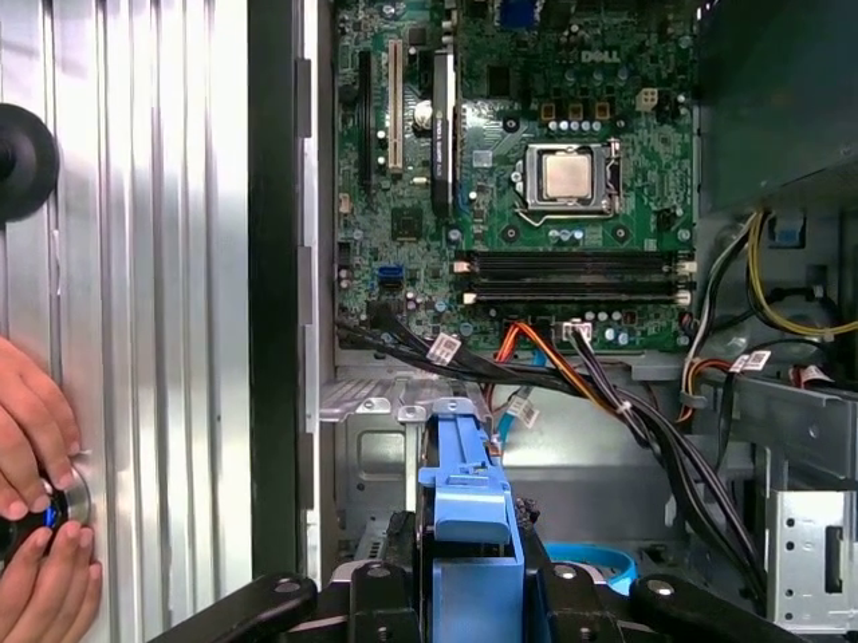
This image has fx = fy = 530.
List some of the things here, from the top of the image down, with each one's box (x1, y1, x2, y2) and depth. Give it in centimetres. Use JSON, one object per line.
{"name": "green computer motherboard", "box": [336, 0, 694, 351], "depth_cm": 36.4}
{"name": "open metal computer case", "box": [0, 0, 858, 643], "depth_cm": 38.8}
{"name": "yellow cable", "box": [748, 213, 858, 336], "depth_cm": 34.3}
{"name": "black cable bundle", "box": [338, 309, 765, 608], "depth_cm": 28.3}

